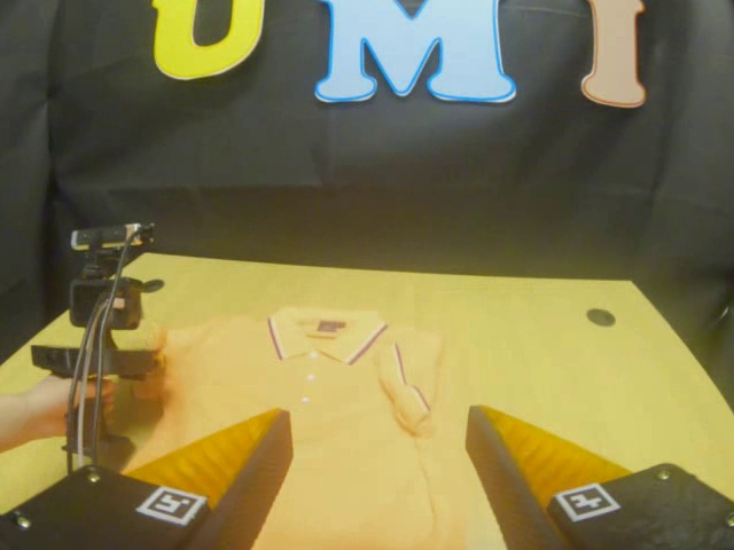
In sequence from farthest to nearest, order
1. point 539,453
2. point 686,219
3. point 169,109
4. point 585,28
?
1. point 169,109
2. point 686,219
3. point 585,28
4. point 539,453

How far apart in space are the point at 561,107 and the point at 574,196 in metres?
0.19

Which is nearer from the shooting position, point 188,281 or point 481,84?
point 481,84

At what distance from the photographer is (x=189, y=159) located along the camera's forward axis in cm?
68.4

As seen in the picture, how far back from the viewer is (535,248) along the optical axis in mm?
650

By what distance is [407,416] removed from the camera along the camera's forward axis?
36.8cm

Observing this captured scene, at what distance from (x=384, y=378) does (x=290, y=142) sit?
50.1 centimetres

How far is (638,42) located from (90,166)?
1.30 metres

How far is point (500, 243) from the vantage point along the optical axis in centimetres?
65.9

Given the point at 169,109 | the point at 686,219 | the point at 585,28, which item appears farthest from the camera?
the point at 169,109

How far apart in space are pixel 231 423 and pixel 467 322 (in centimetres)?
38.0

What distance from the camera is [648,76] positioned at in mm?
433

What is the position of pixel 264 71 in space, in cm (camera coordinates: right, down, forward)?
(-20.2, -43.8, 58.4)

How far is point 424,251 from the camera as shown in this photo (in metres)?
0.69

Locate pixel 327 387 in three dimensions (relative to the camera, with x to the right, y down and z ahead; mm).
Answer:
(-49, 159, 434)

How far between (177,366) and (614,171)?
81.9 cm

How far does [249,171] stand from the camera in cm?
67.7

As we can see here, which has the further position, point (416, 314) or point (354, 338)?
point (416, 314)

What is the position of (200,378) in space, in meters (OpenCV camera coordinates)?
(-0.220, 0.157, 0.433)

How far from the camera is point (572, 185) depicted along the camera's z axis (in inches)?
22.84

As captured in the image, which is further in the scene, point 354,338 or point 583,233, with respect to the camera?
point 583,233

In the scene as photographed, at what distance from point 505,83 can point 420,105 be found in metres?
0.16

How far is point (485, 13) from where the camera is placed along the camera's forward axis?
0.46m
